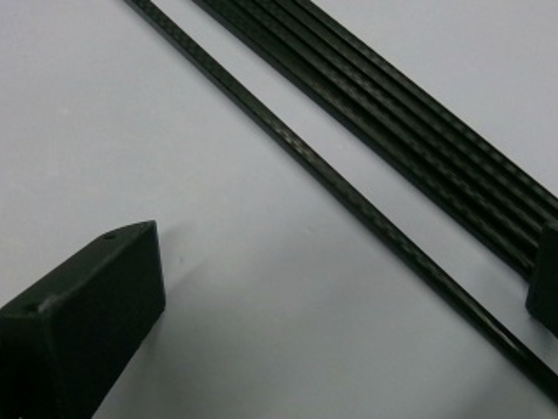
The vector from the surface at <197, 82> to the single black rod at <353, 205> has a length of 72 millimetres.
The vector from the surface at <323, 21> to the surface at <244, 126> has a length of 53 millimetres.
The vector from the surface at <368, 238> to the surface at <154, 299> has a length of 58 millimetres.
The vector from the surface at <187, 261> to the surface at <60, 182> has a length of 50 millimetres.
